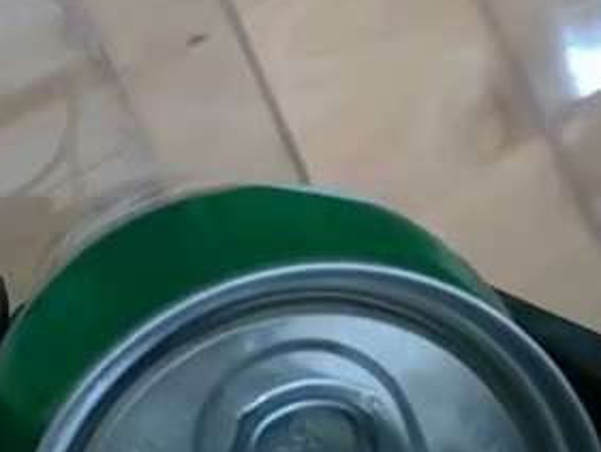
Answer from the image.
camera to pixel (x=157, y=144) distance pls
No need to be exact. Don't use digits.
twenty-three centimetres

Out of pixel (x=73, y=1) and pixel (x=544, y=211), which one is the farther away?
pixel (x=544, y=211)

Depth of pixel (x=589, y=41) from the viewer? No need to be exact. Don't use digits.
thirty centimetres

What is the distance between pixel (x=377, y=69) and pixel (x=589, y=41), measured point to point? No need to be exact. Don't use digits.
ten centimetres

